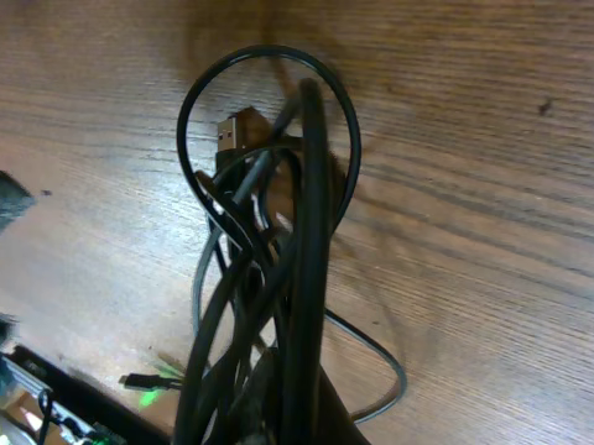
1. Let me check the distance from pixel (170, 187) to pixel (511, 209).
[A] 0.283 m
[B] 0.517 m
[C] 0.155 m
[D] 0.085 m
C
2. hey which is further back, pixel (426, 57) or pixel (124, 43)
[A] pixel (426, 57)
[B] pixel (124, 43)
B
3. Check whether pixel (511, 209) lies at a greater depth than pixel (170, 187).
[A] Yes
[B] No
B
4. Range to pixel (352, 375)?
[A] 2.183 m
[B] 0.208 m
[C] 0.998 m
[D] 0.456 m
B
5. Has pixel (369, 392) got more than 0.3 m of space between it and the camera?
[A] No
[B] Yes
A
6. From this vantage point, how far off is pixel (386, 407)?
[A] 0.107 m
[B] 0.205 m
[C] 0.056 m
B
